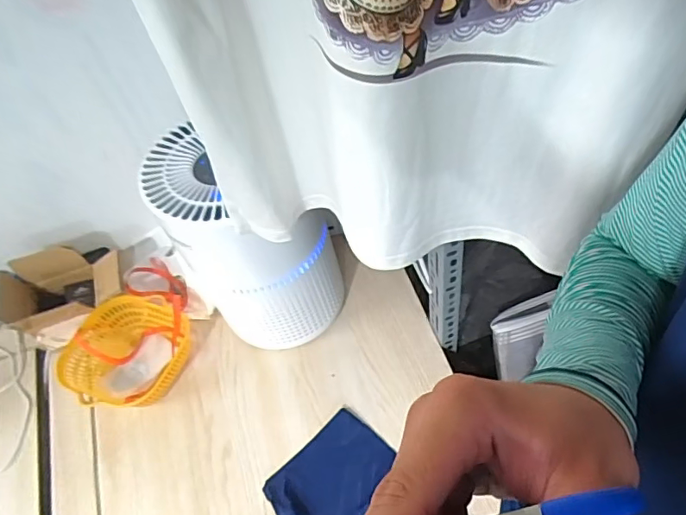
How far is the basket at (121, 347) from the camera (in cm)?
78.9
